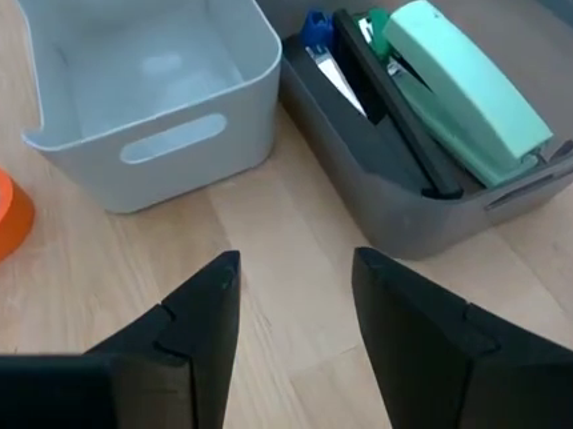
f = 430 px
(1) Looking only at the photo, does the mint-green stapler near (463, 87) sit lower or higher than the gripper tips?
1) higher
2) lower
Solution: 1) higher
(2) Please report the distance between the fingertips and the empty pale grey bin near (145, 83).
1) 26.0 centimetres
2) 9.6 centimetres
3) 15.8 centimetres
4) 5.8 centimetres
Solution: 1) 26.0 centimetres
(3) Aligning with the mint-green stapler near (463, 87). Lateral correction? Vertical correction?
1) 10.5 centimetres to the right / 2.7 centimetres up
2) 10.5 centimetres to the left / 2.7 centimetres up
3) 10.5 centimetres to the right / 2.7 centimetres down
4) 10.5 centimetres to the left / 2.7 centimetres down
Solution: 1) 10.5 centimetres to the right / 2.7 centimetres up
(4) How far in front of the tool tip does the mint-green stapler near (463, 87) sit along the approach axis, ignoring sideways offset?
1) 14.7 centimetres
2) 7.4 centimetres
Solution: 1) 14.7 centimetres
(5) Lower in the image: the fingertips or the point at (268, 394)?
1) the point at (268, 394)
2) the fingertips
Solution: 1) the point at (268, 394)
